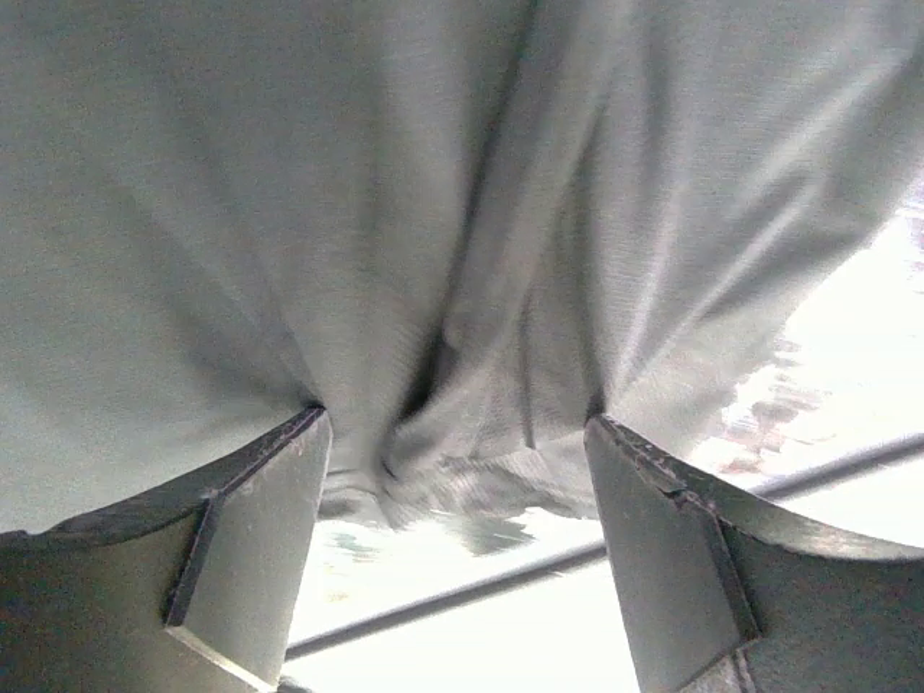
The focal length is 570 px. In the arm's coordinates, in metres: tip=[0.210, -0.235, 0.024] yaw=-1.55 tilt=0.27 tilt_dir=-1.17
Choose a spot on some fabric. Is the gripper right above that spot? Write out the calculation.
Fabric: pixel (469, 224)
Spot straight below the gripper: (450, 404)
Error right in the image: about 0.006 m
Error up in the image: about 0.052 m
Image right, in the arm's axes = (cos(yaw), sin(yaw)) = (cos(-1.55), sin(-1.55)) = (0.021, -1.000)
Image up, in the arm's axes = (-sin(yaw), cos(yaw)) = (1.000, 0.021)
Move = error right * image right + error up * image up = 0.006 * (0.021, -1.000) + 0.052 * (1.000, 0.021) = (0.052, -0.005) m
Target = tip + move = (0.210, -0.235) + (0.052, -0.005) = (0.262, -0.240) m
Distance to move = sqrt(0.052^2 + (-0.005)^2) = 0.052 m
Lined up (within 0.02 m)? 0.052 >= 0.02, so no
